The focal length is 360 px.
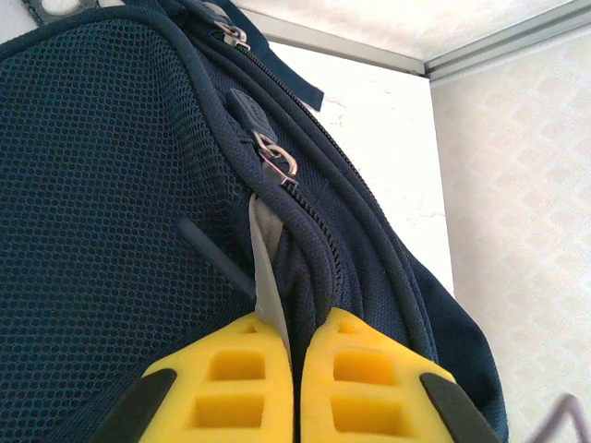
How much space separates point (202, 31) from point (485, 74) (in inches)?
23.52

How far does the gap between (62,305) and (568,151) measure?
0.625m

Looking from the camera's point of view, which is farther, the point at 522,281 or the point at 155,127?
the point at 522,281

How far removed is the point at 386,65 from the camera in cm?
52.2

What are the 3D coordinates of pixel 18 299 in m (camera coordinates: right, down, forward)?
(-0.066, 0.019, 0.085)

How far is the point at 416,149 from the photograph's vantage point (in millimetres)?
560

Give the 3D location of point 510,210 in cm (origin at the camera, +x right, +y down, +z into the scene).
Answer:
(35.0, -1.6, 57.4)

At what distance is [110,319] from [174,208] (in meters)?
0.032

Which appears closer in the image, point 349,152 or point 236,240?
point 236,240

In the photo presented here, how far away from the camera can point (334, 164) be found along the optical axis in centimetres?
10.5

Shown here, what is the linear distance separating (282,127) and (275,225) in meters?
0.036

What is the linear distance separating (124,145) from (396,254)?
0.082 m

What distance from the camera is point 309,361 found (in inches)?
2.63

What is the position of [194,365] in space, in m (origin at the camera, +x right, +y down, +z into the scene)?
(-0.018, 0.026, 0.066)

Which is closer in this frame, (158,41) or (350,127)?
(158,41)

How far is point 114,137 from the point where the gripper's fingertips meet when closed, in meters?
0.072

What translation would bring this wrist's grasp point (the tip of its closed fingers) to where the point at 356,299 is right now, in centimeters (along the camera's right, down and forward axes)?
(1.7, -0.8, 0.5)

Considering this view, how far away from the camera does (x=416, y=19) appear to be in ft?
1.449

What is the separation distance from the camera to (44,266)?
0.089 metres

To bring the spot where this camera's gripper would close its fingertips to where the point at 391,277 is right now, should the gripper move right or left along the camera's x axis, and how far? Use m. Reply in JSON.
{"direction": "right", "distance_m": 0.027}

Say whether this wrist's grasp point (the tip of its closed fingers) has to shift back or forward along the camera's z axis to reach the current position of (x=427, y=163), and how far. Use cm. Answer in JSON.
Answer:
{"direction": "forward", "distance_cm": 48.4}

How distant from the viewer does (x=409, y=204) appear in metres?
0.540

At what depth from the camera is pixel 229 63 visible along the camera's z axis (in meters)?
0.106

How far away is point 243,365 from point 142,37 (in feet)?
0.294

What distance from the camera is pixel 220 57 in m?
0.107
